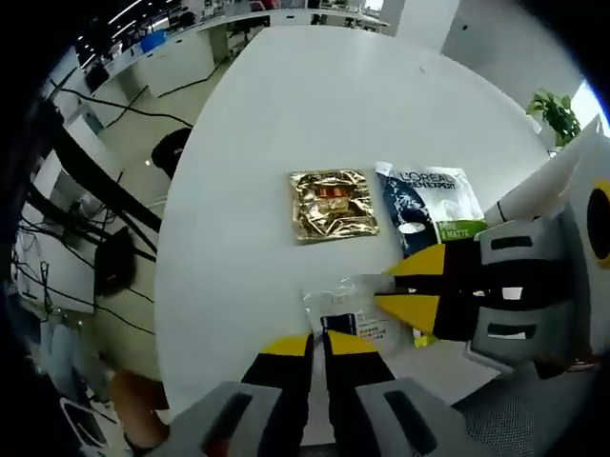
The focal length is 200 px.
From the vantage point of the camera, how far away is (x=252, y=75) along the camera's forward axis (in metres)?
0.24

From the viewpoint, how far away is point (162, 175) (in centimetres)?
105.2

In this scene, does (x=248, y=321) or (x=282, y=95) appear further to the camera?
(x=282, y=95)

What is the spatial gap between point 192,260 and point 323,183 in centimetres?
12.2

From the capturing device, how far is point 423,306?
0.09 meters

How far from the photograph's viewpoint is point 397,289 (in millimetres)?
129

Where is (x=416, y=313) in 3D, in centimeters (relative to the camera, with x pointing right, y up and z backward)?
(5.4, -3.9, -9.2)

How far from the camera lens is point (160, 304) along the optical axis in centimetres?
12.0

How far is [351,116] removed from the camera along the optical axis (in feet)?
0.65

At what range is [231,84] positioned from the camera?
0.23 metres

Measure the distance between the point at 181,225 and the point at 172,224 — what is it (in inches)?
0.42

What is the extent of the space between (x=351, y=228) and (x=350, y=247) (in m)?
0.01

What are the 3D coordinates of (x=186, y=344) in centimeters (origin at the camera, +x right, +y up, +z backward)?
(-9.5, -7.7, -11.2)

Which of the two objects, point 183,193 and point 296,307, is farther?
point 183,193

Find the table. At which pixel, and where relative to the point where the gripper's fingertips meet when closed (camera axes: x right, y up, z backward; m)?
(315,114), offset (0.003, 0.191, -0.070)

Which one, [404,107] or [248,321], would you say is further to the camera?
[404,107]

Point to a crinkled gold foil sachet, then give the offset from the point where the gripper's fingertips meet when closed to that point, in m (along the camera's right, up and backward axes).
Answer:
(331,204), offset (0.016, 0.078, -0.029)

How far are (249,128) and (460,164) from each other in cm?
25.1

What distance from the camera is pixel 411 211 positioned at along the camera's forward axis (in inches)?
5.96
